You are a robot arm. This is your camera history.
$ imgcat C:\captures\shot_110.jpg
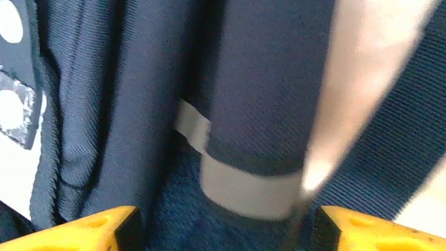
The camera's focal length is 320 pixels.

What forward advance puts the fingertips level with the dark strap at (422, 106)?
2.0cm

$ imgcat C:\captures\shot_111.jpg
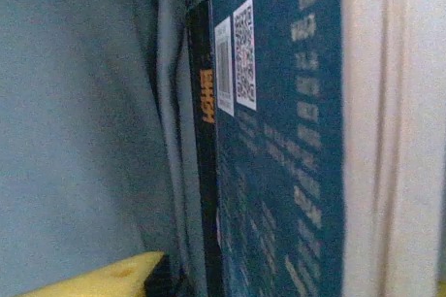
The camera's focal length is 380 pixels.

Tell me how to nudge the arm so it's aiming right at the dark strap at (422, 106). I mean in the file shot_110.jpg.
right: 6.1cm and up: 2.8cm

